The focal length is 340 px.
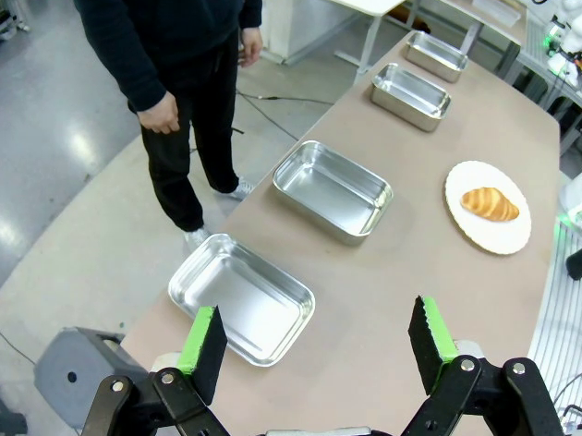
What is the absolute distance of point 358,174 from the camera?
578 mm

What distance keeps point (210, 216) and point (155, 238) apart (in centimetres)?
28.4

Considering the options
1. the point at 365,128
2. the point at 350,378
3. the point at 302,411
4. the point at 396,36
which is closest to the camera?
the point at 302,411

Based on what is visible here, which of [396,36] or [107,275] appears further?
[396,36]

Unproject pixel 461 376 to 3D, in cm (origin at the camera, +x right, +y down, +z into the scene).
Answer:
(5.4, 5.0, 8.8)

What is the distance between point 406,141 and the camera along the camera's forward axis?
68.8cm

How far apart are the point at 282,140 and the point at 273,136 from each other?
5.6cm

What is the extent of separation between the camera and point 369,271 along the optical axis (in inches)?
21.02

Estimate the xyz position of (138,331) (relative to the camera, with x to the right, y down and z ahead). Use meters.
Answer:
(-0.229, 0.169, 0.447)

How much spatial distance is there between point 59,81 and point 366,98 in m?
2.458

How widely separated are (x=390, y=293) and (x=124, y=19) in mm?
683

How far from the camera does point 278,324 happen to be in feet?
1.558

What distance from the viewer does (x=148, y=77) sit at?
62.4 cm

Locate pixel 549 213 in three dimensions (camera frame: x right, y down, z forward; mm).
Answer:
(624, -12, 641)

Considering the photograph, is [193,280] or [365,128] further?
[365,128]

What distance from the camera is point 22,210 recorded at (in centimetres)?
148.1

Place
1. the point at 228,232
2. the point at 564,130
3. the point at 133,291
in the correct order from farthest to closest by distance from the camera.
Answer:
the point at 564,130, the point at 133,291, the point at 228,232

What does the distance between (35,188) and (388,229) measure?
76.49 inches

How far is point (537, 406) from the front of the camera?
0.069 meters

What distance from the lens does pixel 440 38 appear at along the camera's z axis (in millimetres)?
2585

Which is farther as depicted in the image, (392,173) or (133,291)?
(133,291)

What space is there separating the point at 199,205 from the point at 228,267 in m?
0.930

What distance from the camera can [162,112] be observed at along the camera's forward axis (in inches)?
28.16
